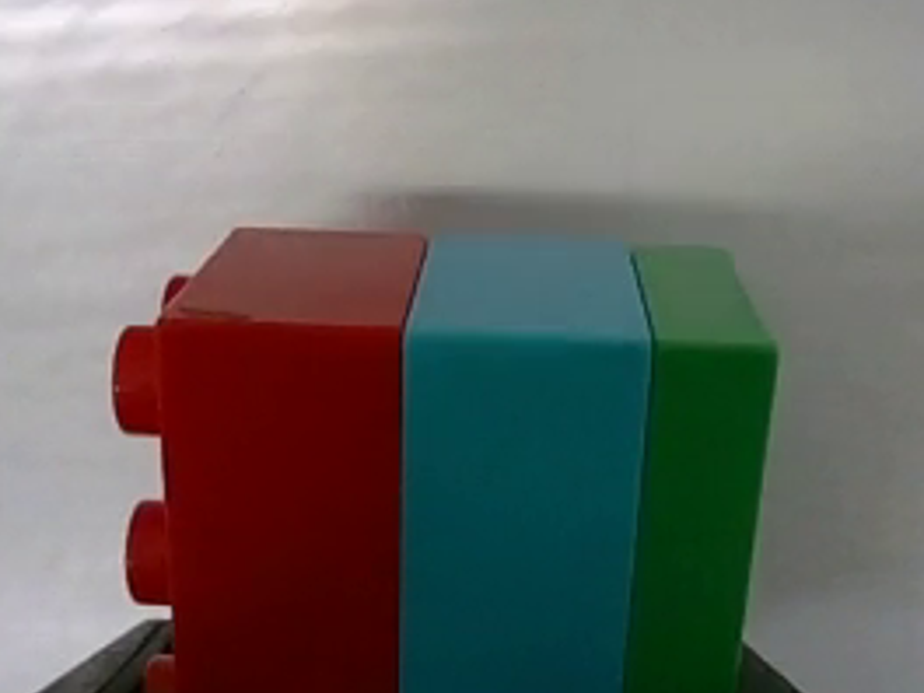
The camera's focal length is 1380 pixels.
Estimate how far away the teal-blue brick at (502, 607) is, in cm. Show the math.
Real size: about 1.8 cm
Endpoints: (404, 606), (628, 609)
Apparent size = sqrt((628 - 404)^2 + (609 - 606)^2) = 224 px
Depth = focal length * real size / apparent size = 1380 * 1.8 / 224 = 11.1 cm
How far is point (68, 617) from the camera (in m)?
0.174
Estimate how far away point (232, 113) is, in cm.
15.1
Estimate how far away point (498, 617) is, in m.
0.112
